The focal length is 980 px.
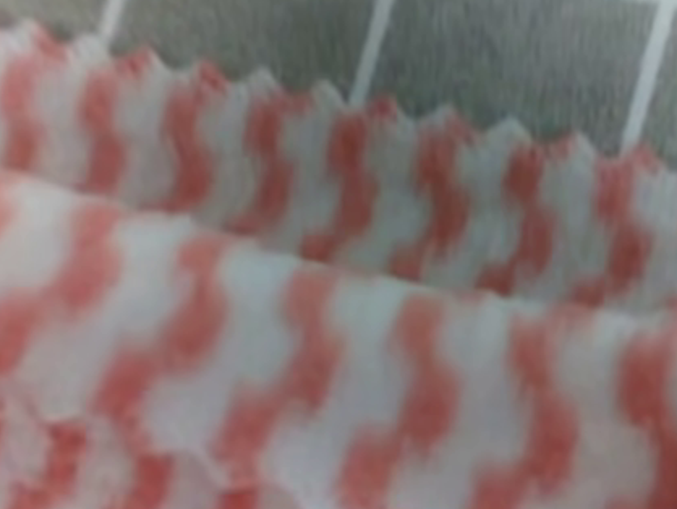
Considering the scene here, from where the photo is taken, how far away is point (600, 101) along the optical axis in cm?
16.5

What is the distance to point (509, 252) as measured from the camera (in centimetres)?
17.1

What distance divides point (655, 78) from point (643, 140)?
0.010 m

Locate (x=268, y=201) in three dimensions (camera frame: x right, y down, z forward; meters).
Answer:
(-0.013, -0.009, 0.178)

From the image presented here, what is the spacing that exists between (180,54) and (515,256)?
0.226 ft

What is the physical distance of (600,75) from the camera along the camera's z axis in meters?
0.165

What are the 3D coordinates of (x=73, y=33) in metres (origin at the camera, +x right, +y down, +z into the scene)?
(-0.047, -0.039, 0.180)

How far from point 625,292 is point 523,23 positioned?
0.161 ft

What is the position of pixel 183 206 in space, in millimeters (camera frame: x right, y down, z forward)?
(-28, -9, 179)

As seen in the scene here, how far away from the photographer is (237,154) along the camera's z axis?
0.587 feet

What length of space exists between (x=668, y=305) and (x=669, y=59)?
0.135 feet

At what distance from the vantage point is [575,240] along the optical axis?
170 mm

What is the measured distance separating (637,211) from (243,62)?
0.073 m

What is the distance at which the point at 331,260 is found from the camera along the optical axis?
0.175 meters

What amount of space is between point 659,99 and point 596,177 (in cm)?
1.6

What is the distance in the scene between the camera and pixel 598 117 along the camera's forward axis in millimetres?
165

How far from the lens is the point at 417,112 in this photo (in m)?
0.172

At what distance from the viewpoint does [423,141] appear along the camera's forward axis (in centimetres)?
17.4
